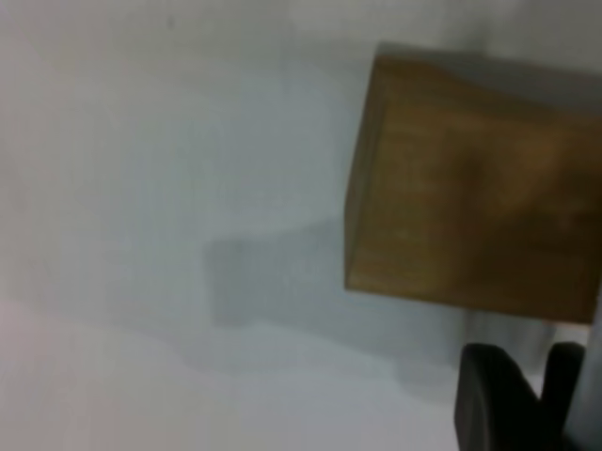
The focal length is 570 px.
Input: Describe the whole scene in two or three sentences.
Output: A brown, boxy object that looks like a wooden block sits on a pale, plain surface, with soft shadows around it. Dark gripper parts show at the lower right corner, and the picture is rather blurry.
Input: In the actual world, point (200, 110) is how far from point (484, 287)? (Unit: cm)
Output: about 7.2cm
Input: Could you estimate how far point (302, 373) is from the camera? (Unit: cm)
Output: about 16.6cm
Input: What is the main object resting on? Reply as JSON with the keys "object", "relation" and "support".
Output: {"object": "brown block", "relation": "on", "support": "pale surface"}
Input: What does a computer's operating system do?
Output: It manages the computer's hardware and lets other programs run.
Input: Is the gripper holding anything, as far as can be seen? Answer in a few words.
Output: Nothing that can be seen.
